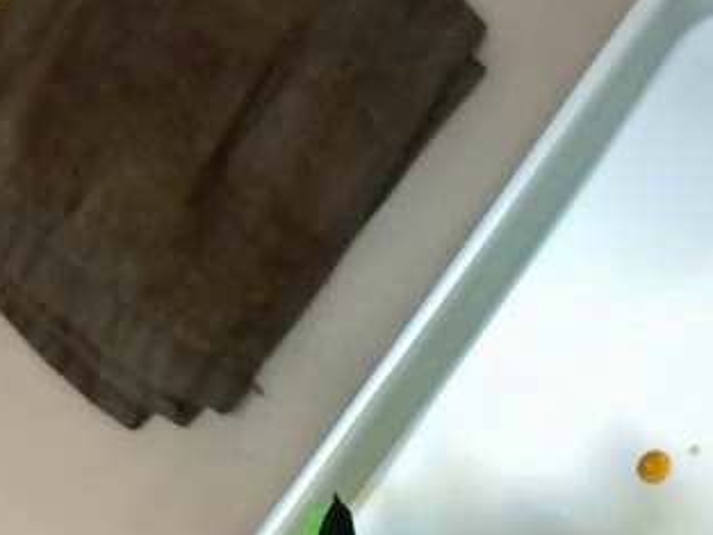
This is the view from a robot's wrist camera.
the spot at (x=443, y=333) camera distance (centimeters)	22.9
the spot at (x=44, y=481) camera distance (centimeters)	24.8
the spot at (x=418, y=533) camera distance (centimeters)	23.5
